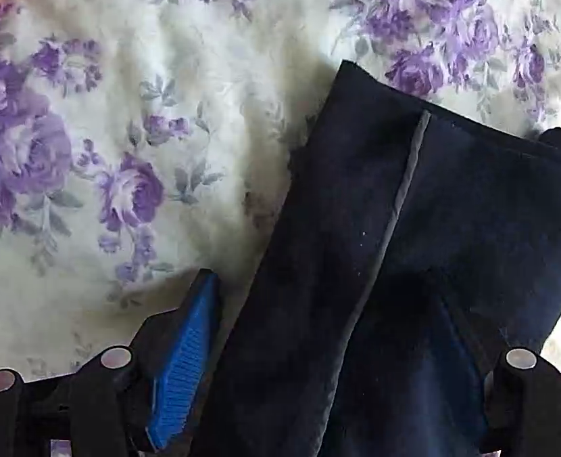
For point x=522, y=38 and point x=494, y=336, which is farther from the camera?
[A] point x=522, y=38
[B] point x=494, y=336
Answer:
A
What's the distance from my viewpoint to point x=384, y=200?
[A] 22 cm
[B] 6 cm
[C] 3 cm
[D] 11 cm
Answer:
D
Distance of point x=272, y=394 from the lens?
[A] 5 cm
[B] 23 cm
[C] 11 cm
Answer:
C
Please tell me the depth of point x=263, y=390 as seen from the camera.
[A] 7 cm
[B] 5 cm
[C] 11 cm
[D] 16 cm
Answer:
C
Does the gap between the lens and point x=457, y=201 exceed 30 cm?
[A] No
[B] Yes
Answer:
A
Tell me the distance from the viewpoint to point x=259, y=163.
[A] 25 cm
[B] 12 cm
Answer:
B
